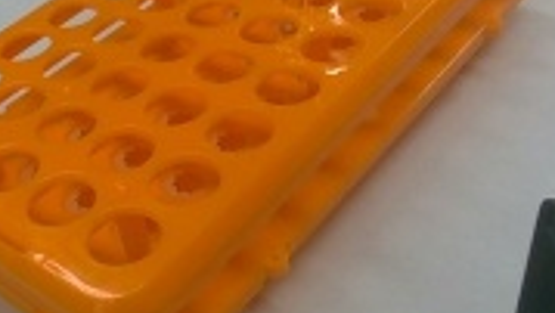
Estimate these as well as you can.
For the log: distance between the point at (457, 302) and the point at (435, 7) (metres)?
0.090 m
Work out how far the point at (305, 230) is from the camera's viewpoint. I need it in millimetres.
197 mm
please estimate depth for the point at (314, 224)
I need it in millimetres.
201 mm
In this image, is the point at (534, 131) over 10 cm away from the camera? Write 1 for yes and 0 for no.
1
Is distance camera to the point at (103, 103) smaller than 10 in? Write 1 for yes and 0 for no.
1
